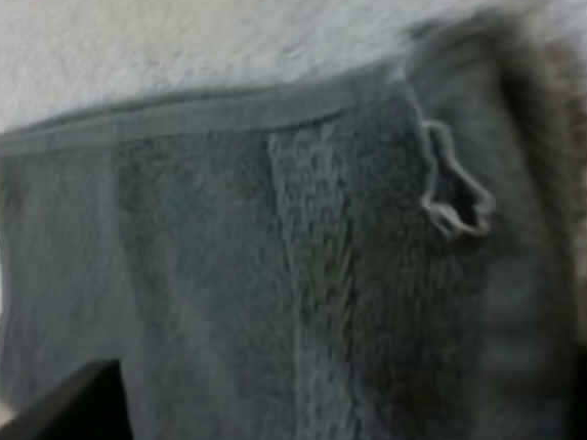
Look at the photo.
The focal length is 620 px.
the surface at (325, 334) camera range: 13.3 centimetres.
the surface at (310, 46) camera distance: 13.9 centimetres.
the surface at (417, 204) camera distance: 11.1 centimetres.
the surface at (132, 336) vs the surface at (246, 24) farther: The surface at (132, 336).
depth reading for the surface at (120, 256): 19.1 centimetres.
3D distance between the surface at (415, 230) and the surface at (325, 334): 3.4 centimetres.
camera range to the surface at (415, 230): 11.2 centimetres.
